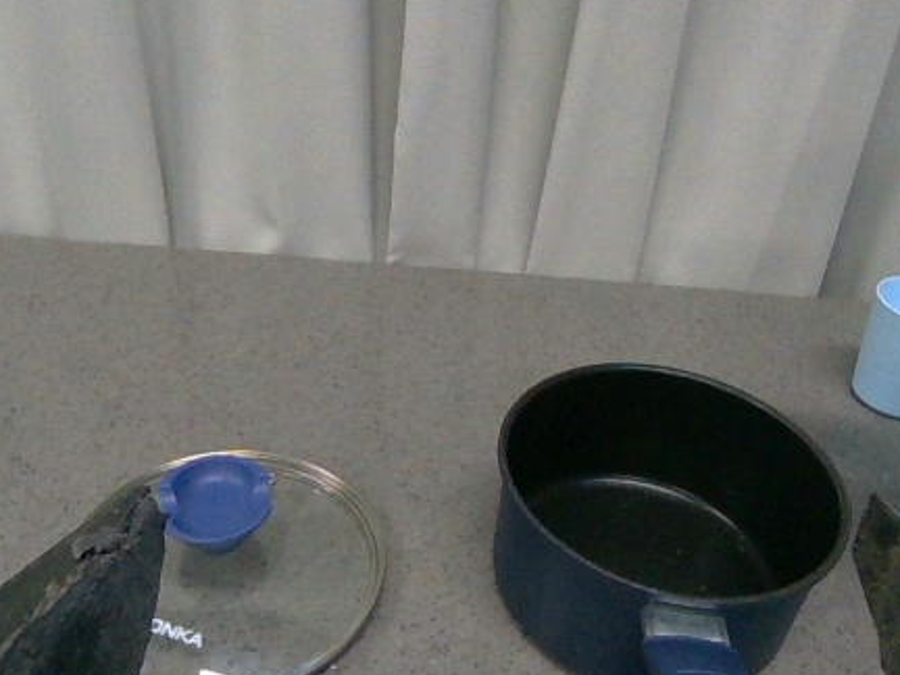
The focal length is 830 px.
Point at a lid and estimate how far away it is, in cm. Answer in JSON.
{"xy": [271, 580], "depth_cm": 43.2}
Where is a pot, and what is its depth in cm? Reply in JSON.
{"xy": [673, 517], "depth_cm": 47.8}
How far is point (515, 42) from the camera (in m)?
0.638
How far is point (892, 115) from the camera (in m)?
0.678
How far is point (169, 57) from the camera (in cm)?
66.4
